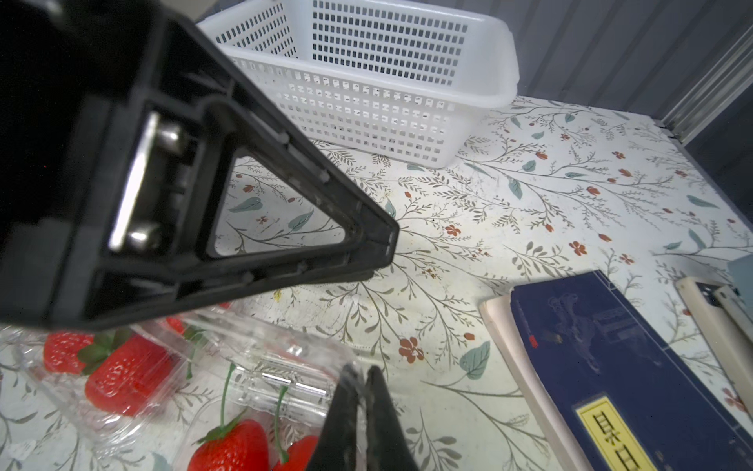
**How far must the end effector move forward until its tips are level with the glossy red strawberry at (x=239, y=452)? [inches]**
About 0.5 inches

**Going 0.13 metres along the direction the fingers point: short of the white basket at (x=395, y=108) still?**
Yep

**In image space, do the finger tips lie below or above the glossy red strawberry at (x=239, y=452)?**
Above

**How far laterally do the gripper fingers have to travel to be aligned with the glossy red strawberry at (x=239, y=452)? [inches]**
Left 2.6 inches

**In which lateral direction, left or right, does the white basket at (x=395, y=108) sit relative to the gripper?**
Right

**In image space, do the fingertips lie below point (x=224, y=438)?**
Nope

